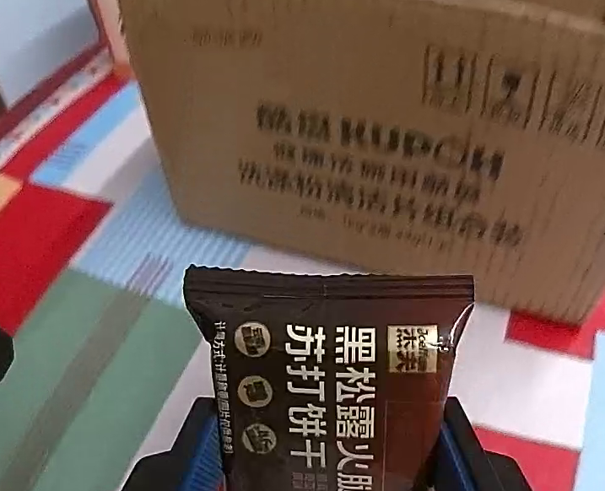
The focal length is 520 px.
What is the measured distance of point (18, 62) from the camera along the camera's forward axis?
36.60 inches

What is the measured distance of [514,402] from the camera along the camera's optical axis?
8.36 inches

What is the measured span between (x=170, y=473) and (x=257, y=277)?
4.2 cm

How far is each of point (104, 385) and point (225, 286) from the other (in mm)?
171

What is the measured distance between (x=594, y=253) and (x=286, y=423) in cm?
15.6

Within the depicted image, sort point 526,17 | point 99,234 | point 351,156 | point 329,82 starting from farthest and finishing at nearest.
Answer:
point 99,234, point 351,156, point 329,82, point 526,17

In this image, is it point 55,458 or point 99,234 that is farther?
point 99,234

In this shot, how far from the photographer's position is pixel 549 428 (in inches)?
7.92

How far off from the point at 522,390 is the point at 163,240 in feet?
0.700

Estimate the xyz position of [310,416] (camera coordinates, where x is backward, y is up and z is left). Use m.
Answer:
(-0.101, -0.034, -0.002)

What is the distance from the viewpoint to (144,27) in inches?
7.95

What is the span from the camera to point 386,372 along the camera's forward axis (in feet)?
0.319

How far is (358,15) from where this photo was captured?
6.40 inches

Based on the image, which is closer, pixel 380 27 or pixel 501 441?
pixel 380 27

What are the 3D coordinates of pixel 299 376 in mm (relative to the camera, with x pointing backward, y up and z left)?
(-100, -26, 1)

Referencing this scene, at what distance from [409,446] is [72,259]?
0.262m

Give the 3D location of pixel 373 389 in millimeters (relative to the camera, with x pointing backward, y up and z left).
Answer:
(-98, -28, -14)

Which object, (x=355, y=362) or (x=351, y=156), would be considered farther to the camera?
(x=351, y=156)

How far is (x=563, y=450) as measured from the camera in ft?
0.636

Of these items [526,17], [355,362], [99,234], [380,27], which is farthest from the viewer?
[99,234]

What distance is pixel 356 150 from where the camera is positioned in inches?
8.17

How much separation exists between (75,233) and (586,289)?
0.297 m

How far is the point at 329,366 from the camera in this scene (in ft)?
0.325
